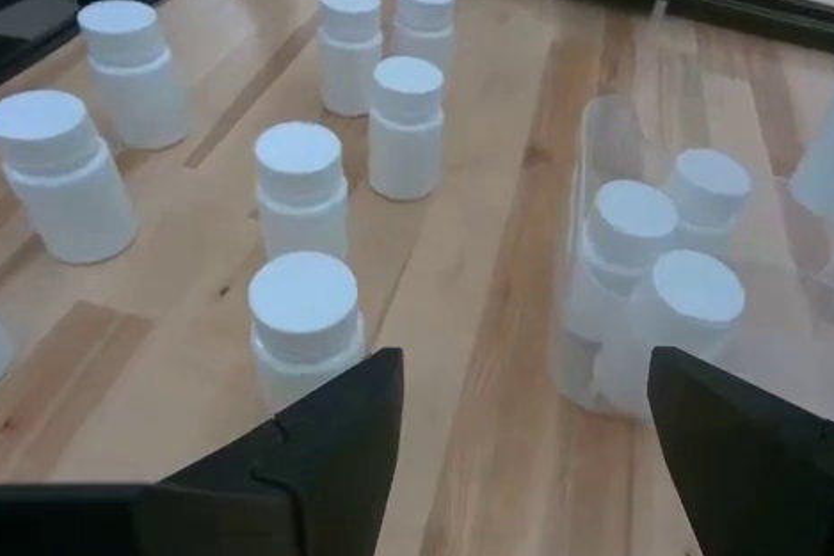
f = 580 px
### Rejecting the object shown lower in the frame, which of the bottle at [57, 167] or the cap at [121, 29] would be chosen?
The cap

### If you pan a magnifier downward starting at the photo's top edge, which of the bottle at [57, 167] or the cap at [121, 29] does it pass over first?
The cap

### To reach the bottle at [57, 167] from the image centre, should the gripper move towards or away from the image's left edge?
Towards

